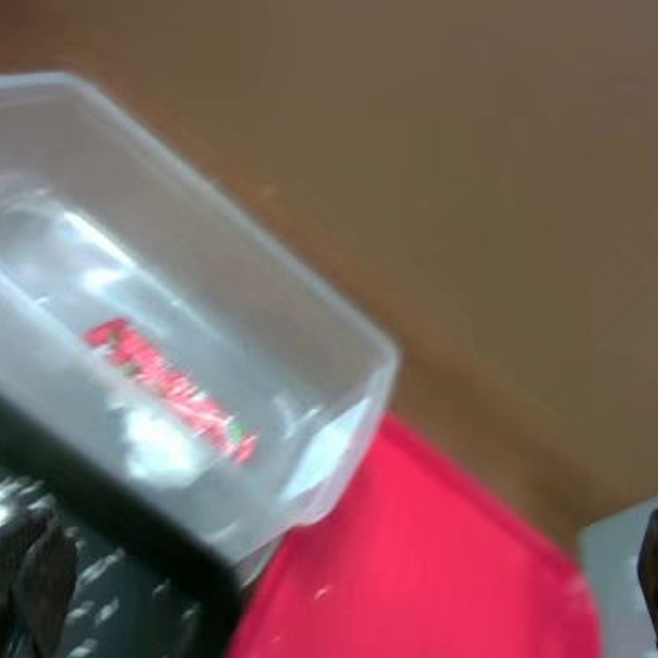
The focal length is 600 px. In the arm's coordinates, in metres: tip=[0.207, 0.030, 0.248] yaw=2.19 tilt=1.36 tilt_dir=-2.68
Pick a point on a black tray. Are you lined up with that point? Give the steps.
Black tray: pixel (170, 587)
Going straight down, the gripper lands: below the picture
Offset right in the picture: about 0.057 m
Offset up in the picture: about 0.106 m
Picture right, in the arm's axes = (cos(yaw), sin(yaw)) = (cos(2.19), sin(2.19)) = (-0.580, 0.814)
Picture up, in the arm's axes = (-sin(yaw), cos(yaw)) = (-0.814, -0.580)
Move = offset right * picture right + offset up * picture up = 0.057 * (-0.580, 0.814) + 0.106 * (-0.814, -0.580) = (-0.119, -0.015) m
Target = tip + move = (0.207, 0.030) + (-0.119, -0.015) = (0.088, 0.015) m
Distance to move = sqrt((-0.119)^2 + (-0.015)^2) = 0.120 m
Lined up (within 0.02 m)? 0.120 >= 0.02, so no
